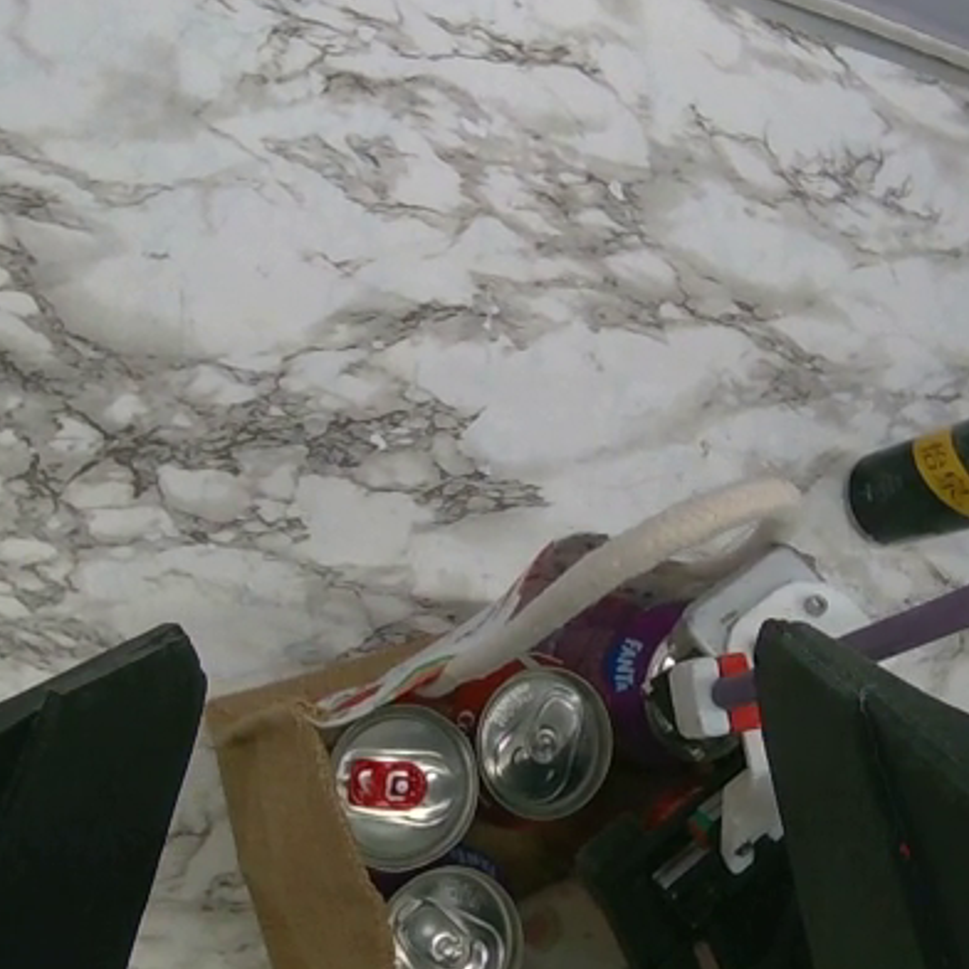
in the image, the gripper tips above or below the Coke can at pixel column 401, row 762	above
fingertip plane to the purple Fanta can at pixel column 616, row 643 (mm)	117
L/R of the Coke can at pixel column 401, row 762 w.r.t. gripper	left
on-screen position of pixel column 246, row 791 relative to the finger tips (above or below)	below
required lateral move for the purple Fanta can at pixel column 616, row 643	right
